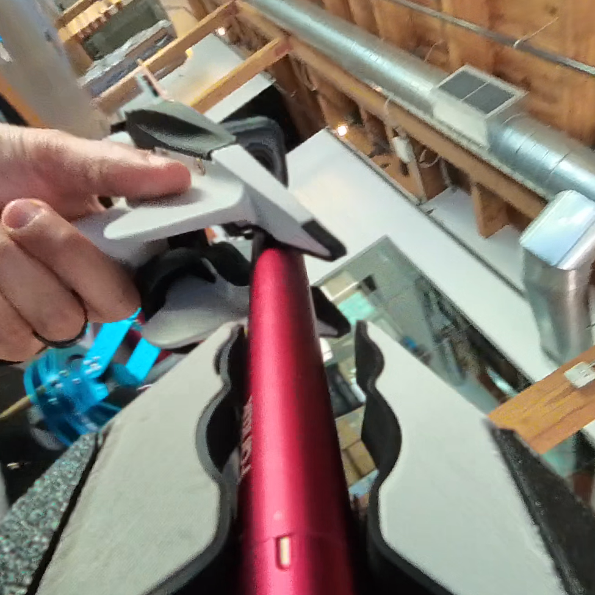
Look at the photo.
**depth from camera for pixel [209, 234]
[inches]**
It's 14.2 inches away.

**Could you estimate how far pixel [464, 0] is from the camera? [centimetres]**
403.1 centimetres.

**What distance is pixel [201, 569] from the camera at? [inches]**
Maybe 2.5 inches.

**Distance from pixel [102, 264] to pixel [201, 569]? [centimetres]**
That's roughly 15.6 centimetres.

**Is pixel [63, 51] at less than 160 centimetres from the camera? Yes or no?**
no

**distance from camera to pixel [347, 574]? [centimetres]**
The depth is 7.5 centimetres.

